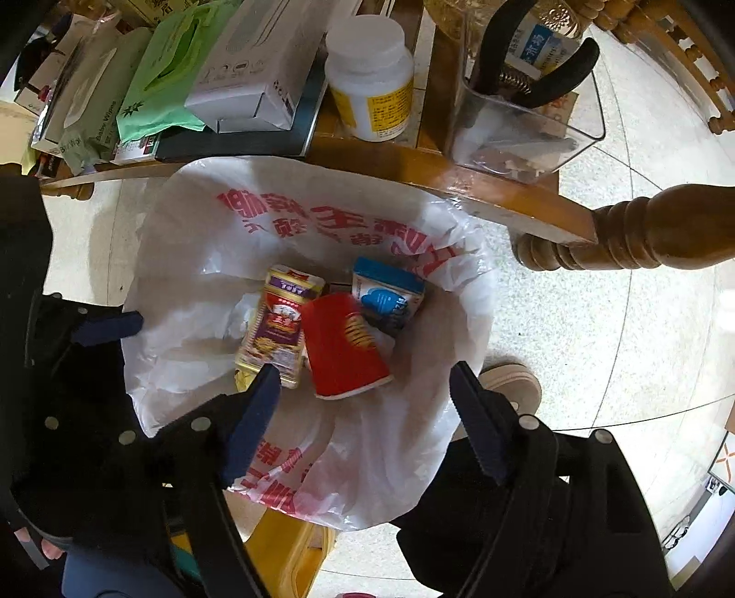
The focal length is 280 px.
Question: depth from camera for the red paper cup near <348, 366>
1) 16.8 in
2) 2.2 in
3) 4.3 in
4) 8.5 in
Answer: 4

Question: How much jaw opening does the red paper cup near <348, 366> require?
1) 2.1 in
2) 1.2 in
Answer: 1

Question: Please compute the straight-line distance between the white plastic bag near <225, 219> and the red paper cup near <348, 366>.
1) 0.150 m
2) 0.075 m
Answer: 1

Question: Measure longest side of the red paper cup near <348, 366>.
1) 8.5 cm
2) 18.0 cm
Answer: 1

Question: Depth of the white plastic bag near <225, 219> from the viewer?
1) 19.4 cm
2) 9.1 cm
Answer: 1

